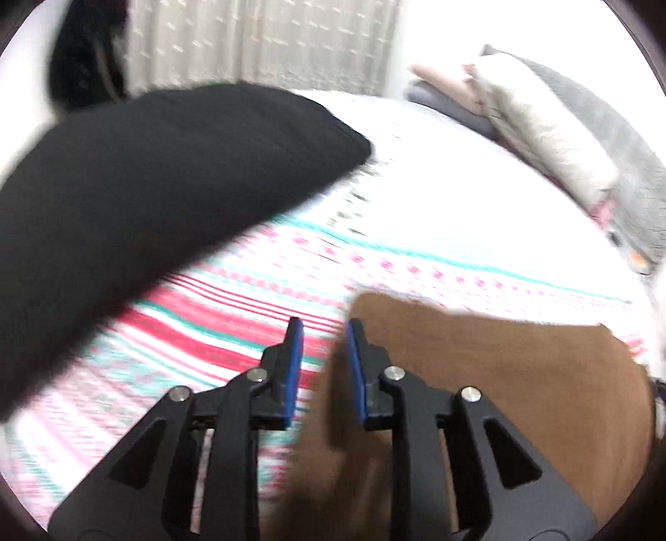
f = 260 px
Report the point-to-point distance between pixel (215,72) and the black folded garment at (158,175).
My estimate is 187.8 cm.
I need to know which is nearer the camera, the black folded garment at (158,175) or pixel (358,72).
I'd say the black folded garment at (158,175).
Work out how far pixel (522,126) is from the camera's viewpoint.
Estimated at 73.9 cm.
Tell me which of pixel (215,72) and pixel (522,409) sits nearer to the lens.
Going with pixel (522,409).
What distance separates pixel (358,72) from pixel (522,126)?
That's roughly 164.4 cm.
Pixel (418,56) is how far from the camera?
The camera is 159.7 cm from pixel (418,56).
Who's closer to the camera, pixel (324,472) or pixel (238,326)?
Pixel (324,472) is nearer.
